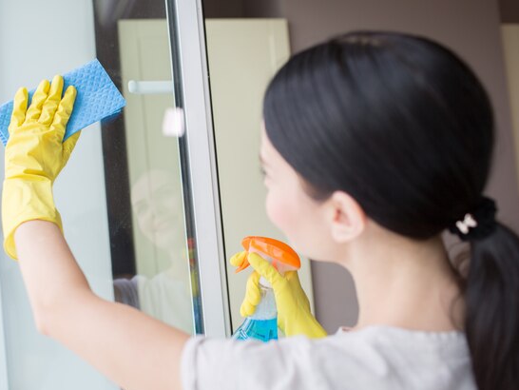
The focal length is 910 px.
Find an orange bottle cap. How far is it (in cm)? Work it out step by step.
Pixel: (271, 252)
Endpoints: (241, 244), (300, 262)
Span in the image = √((300 - 241)² + (262 - 244)²) = 62 px
Actual span ≈ 9.8 cm
Distance from the camera = focal length × actual span / span in the image = 910 × 9.8 / 62 = 143.8 cm
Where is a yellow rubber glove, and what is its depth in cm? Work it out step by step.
Pixel: (34, 156)
Endpoints: (13, 257), (55, 76)
Span in the image = √((55 - 13)² + (257 - 76)²) = 186 px
Actual span ≈ 24.8 cm
Distance from the camera = focal length × actual span / span in the image = 910 × 24.8 / 186 = 121.3 cm
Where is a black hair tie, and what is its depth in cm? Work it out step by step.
Pixel: (476, 222)
Endpoints: (458, 236), (495, 205)
Span in the image = √((495 - 458)² + (236 - 205)²) = 48 px
Actual span ≈ 5.6 cm
Distance from the camera = focal length × actual span / span in the image = 910 × 5.6 / 48 = 106.2 cm
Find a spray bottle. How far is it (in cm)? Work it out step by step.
Pixel: (267, 296)
Endpoints: (257, 339), (273, 239)
Span in the image = √((273 - 257)² + (339 - 239)²) = 101 px
Actual span ≈ 16.1 cm
Distance from the camera = focal length × actual span / span in the image = 910 × 16.1 / 101 = 145.1 cm
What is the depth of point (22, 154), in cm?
120.6
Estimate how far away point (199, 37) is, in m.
1.400
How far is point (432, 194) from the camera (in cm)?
103.5
